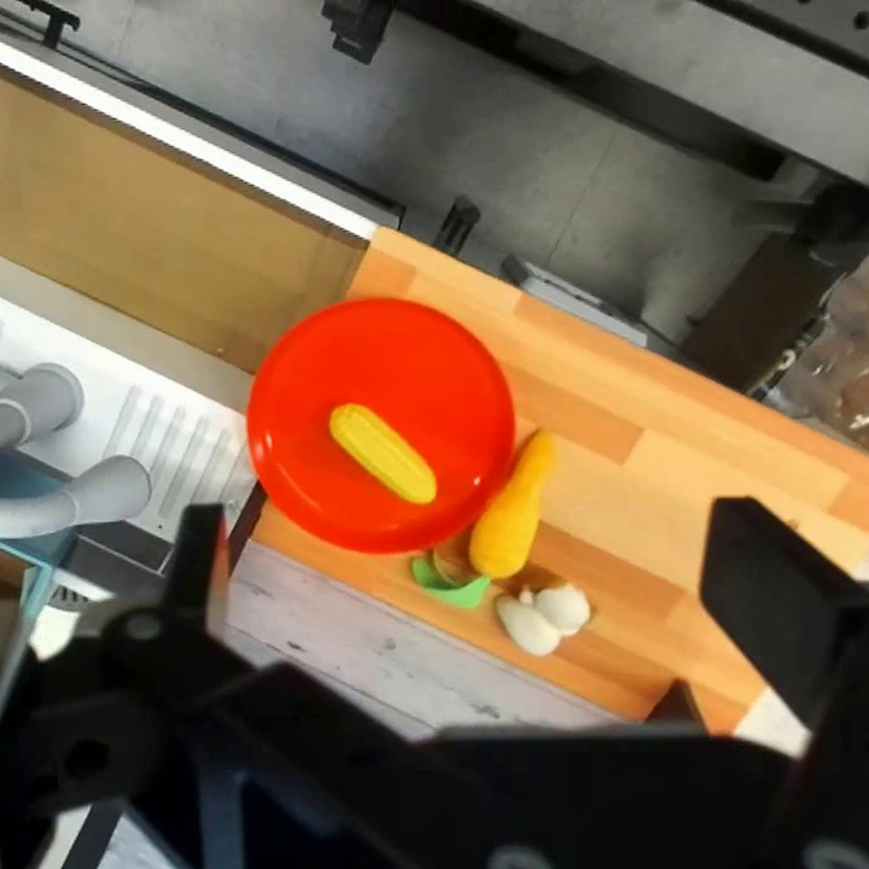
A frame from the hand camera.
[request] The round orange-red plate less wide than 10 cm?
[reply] Nope
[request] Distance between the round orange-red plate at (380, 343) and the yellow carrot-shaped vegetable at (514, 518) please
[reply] Around 15.2 cm
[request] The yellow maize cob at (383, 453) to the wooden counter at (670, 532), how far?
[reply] Around 21.5 cm
